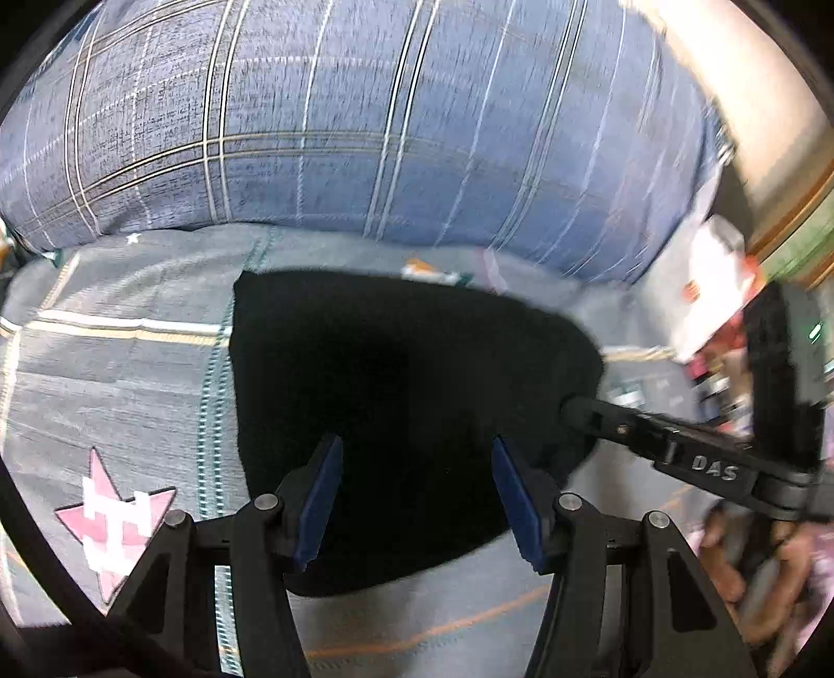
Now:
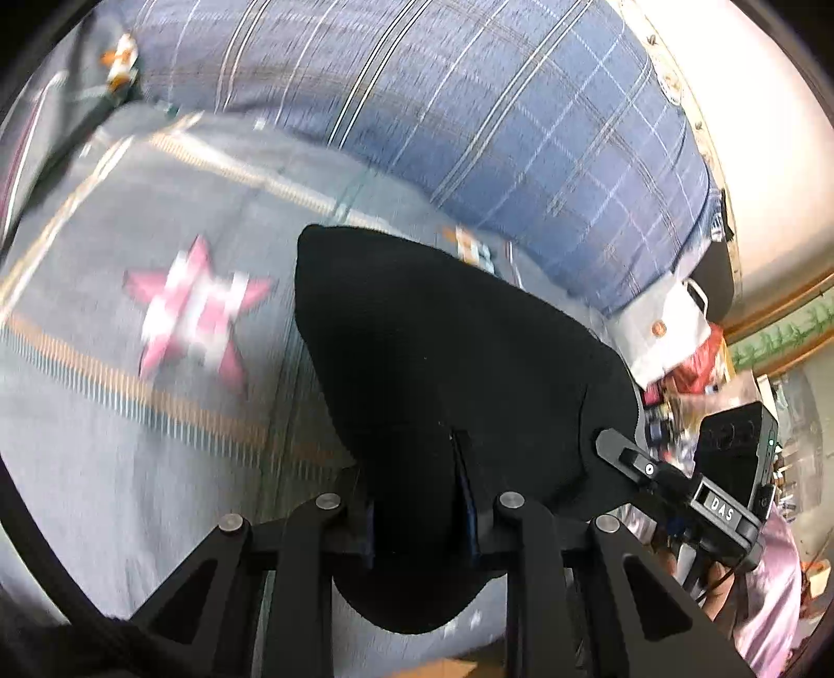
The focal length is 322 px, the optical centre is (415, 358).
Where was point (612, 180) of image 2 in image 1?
[593, 125]
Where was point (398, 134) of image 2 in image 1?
[284, 176]
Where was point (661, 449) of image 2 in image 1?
[717, 424]
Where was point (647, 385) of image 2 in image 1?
[690, 357]
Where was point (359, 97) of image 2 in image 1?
[216, 155]
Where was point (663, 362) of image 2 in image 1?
[707, 326]
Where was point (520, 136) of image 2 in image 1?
[447, 110]
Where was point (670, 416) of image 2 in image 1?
[725, 384]
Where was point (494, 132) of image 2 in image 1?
[408, 118]
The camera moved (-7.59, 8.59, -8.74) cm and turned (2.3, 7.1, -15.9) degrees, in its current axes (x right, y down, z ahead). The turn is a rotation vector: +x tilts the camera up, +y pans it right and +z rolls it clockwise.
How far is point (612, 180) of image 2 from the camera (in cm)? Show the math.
Match in image 1: (593, 125)
Lens distortion: too large to triangulate
Depth by eye ≈ 38.2 cm
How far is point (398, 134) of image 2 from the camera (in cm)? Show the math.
Match in image 1: (284, 176)
Lens distortion: too large to triangulate
Depth by eye ≈ 31.1 cm
